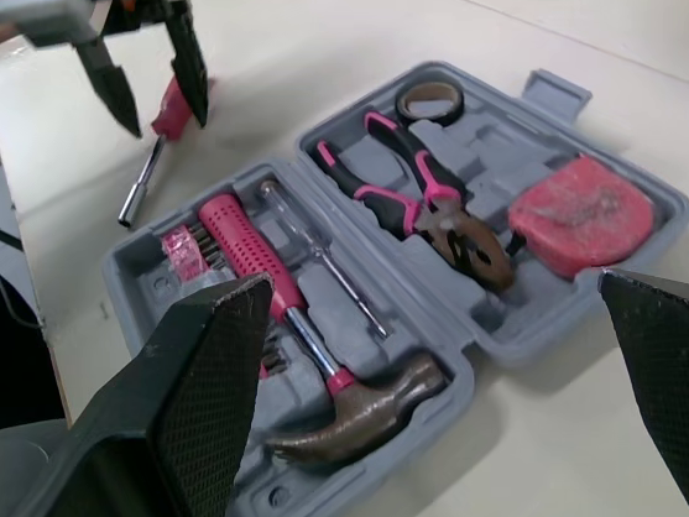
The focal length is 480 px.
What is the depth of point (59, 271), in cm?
30.7
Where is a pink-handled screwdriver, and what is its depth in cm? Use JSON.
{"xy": [175, 113], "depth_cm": 36.4}
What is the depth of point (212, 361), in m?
0.070
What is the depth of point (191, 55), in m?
0.323
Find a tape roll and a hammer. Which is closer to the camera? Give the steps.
Tape roll: pixel (436, 97), depth ≈ 32.0 cm
Hammer: pixel (370, 414), depth ≈ 18.7 cm
Comparison: 18.7 < 32.0
Closer: hammer
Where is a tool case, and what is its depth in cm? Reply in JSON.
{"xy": [507, 142], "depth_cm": 27.9}
